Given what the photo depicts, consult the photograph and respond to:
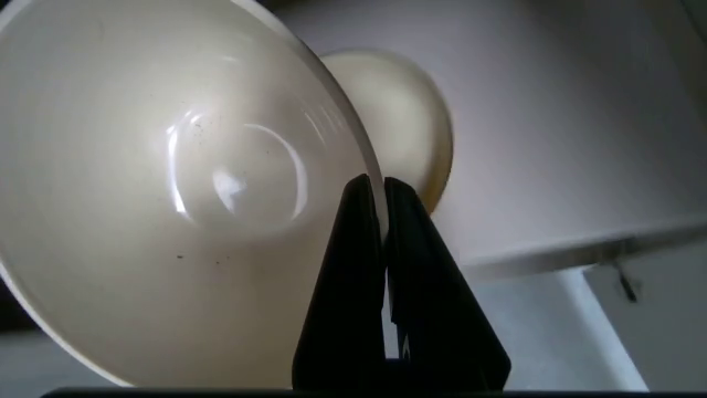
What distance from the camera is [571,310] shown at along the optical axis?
52.1cm

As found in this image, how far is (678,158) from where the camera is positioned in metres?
0.199

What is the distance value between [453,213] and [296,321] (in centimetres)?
12.6

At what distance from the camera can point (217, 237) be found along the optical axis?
0.186 m

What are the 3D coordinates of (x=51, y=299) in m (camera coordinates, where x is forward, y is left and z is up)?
(0.149, 0.125, -0.042)

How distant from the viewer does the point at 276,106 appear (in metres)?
0.163

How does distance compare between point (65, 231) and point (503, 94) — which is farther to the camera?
point (503, 94)

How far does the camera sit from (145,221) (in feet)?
0.586

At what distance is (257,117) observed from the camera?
0.558 ft

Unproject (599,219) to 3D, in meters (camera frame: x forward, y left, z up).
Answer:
(0.205, -0.141, -0.012)

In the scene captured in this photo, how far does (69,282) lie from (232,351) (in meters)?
0.076

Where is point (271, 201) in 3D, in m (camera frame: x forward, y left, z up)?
(0.179, 0.040, -0.002)

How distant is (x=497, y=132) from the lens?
0.242 metres

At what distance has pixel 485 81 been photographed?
25.6 cm

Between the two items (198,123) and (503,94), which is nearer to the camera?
(198,123)

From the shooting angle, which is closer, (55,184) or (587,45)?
(55,184)

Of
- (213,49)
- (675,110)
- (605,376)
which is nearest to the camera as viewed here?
(213,49)

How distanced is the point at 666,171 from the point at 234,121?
0.766ft

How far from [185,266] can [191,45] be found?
104 mm

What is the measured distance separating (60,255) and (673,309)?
395mm

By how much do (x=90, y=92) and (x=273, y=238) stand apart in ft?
0.330

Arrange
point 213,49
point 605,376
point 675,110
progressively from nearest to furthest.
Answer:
1. point 213,49
2. point 675,110
3. point 605,376

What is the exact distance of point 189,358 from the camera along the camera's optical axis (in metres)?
0.160
